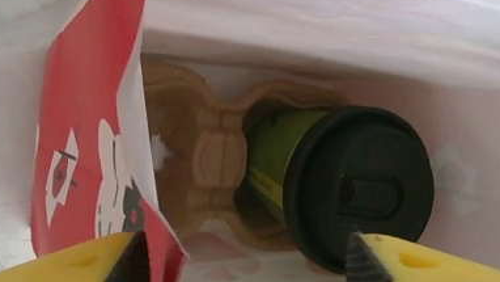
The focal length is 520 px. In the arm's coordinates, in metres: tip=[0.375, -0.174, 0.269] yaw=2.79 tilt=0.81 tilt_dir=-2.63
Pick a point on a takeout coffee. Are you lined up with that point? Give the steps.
Takeout coffee: pixel (338, 176)
Where the gripper would land if it went straight down: (5, 173)
Gap right in the picture ≈ 0.124 m
Gap up in the picture ≈ 0.002 m
Picture right, in the arm's axes = (cos(yaw), sin(yaw)) = (cos(2.79), sin(2.79)) = (-0.939, 0.344)
Picture up, in the arm's axes = (-sin(yaw), cos(yaw)) = (-0.344, -0.939)
Move = gap right × picture right + gap up × picture up = 0.124 × (-0.939, 0.344) + 0.002 × (-0.344, -0.939) = (-0.117, 0.041) m
New position = tip + move = (0.375, -0.174) + (-0.117, 0.041) = (0.258, -0.133) m
Distance to move = √((-0.117)² + 0.041²) = 0.124 m
Lined up (within 0.02 m)? 0.124 ≥ 0.02, so no
